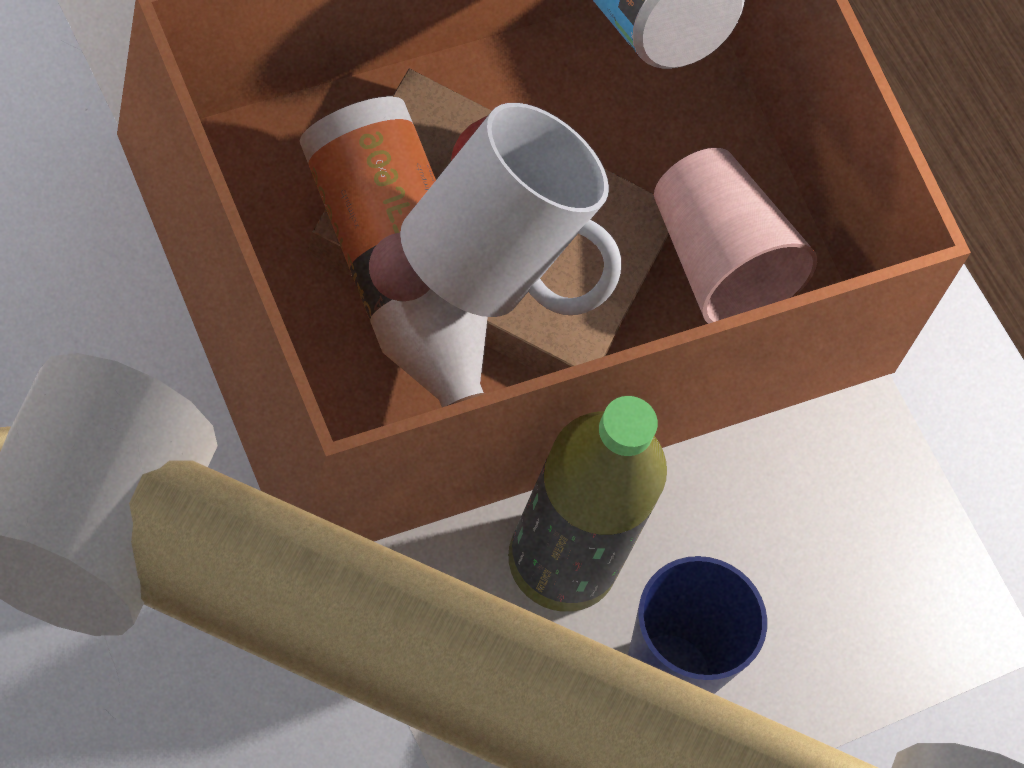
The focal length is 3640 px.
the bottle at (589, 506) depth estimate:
6.6 feet
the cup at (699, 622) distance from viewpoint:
7.0 feet
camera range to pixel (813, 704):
7.0 feet
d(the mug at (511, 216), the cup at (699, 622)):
0.9 feet
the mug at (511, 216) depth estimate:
6.6 feet
